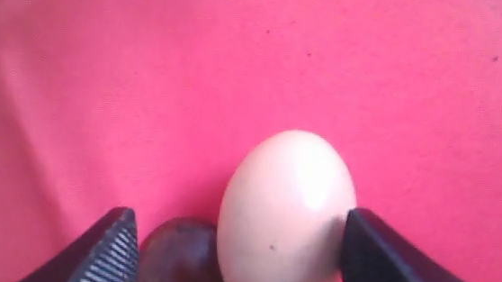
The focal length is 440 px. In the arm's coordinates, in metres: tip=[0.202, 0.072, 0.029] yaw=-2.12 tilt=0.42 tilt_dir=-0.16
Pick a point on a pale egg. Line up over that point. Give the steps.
Pale egg: at (289, 197)
Spot straight below the gripper: (244, 241)
Error right in the image: about 0.012 m
Error up in the image: about 0.013 m
Image right, in the arm's axes = (cos(yaw), sin(yaw)) = (cos(-2.12), sin(-2.12)) = (-0.522, -0.853)
Image up, in the arm's axes = (-sin(yaw), cos(yaw)) = (0.853, -0.522)
Move = error right * image right + error up * image up = 0.012 * (-0.522, -0.853) + 0.013 * (0.853, -0.522) = (0.005, -0.017) m
New position = tip + move = (0.202, 0.072) + (0.005, -0.017) = (0.207, 0.055) m
Distance to move = sqrt(0.005^2 + (-0.017)^2) = 0.018 m
Already lined up (within 0.02 m)? 0.018 < 0.02, so yes
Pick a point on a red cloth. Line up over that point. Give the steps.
Red cloth: at (130, 50)
Spot straight below the gripper: (244, 241)
Error right in the image: about -0.051 m
Error up in the image: about 0.060 m
Image right, in the arm's axes = (cos(yaw), sin(yaw)) = (cos(-2.12), sin(-2.12)) = (-0.522, -0.853)
Image up, in the arm's axes = (-sin(yaw), cos(yaw)) = (0.853, -0.522)
Move = error right * image right + error up * image up = -0.051 * (-0.522, -0.853) + 0.060 * (0.853, -0.522) = (0.078, 0.012) m
New position = tip + move = (0.202, 0.072) + (0.078, 0.012) = (0.280, 0.084) m
Distance to move = sqrt(0.078^2 + 0.012^2) = 0.079 m
Already lined up (within 0.02 m)? 0.079 >= 0.02, so no
